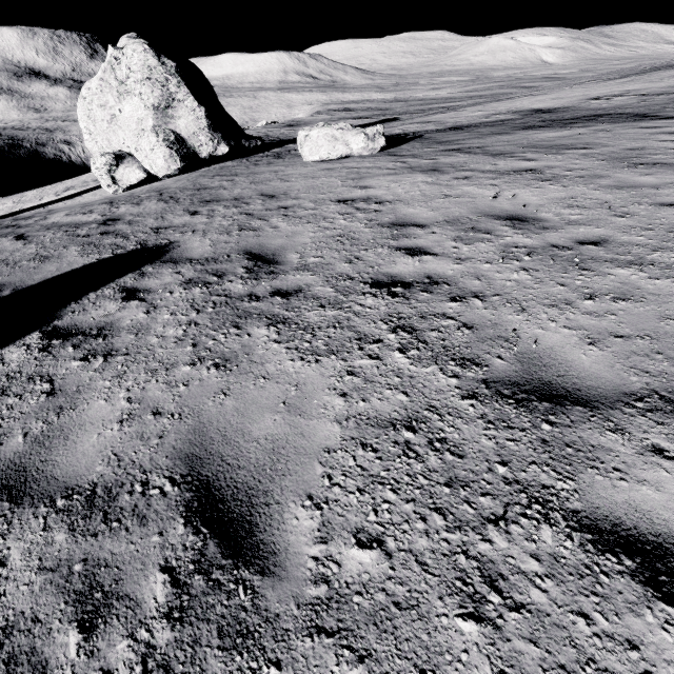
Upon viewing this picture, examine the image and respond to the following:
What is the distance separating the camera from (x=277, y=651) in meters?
1.58

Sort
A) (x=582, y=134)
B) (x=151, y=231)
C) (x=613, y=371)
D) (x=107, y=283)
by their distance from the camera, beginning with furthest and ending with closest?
(x=582, y=134)
(x=151, y=231)
(x=107, y=283)
(x=613, y=371)

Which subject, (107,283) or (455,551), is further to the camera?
(107,283)

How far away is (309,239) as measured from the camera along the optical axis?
5.88 m

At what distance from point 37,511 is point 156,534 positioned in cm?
93

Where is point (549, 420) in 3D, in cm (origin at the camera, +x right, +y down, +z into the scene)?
(152, 60, 241)

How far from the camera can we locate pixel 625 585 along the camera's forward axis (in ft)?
5.35

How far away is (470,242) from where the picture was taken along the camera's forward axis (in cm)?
496

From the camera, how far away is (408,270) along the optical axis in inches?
177

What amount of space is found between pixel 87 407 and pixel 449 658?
3.26 metres

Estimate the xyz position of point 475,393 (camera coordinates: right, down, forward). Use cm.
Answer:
(111, 45, 269)

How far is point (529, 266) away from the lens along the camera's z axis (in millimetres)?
4176

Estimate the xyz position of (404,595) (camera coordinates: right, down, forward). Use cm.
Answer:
(34, 130, 170)

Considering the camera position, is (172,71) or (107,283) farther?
(172,71)

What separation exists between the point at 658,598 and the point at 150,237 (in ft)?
27.2

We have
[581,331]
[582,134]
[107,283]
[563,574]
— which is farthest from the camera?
[582,134]

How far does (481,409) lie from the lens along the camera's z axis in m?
2.56

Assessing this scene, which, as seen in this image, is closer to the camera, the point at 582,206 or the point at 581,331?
the point at 581,331

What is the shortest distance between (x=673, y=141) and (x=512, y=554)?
36.1 ft

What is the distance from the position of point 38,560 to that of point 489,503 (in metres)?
2.71

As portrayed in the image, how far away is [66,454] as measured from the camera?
8.66ft

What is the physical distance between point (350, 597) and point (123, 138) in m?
20.1

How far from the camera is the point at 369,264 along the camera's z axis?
4781 millimetres
